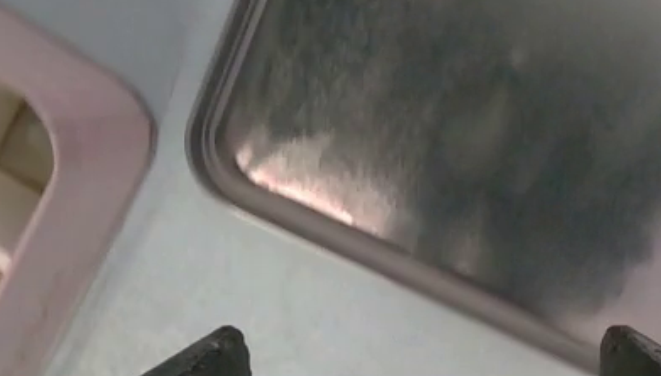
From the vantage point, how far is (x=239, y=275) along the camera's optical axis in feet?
0.813

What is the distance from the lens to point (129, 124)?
0.233m

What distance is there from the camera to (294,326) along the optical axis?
24.7 centimetres

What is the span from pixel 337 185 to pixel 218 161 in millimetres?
39

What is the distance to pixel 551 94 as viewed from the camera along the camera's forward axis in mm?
222

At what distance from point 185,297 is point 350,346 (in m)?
0.058

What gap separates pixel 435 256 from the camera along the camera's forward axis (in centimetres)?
23.6

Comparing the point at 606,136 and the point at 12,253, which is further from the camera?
the point at 606,136

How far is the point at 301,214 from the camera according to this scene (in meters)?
0.241

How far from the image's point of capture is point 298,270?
0.801 ft

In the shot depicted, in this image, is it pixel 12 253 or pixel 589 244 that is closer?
pixel 12 253

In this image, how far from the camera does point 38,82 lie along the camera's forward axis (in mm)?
203

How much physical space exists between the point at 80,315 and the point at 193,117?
0.269ft

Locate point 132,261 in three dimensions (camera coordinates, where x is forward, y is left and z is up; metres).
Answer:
(0.254, 0.066, -0.025)

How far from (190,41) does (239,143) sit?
0.113 feet

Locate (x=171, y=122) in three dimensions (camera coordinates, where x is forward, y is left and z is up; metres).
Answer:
(0.245, 0.050, 0.020)

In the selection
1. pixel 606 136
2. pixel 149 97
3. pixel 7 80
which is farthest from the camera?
pixel 149 97

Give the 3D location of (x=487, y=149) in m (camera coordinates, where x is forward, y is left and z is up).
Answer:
(0.228, -0.050, 0.012)

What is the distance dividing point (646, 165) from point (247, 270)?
134 millimetres

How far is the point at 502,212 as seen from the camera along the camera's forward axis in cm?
23.0

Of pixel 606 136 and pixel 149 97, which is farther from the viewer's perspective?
pixel 149 97

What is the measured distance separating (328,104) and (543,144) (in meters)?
0.069

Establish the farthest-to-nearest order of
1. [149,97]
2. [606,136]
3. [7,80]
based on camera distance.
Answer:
[149,97] → [606,136] → [7,80]
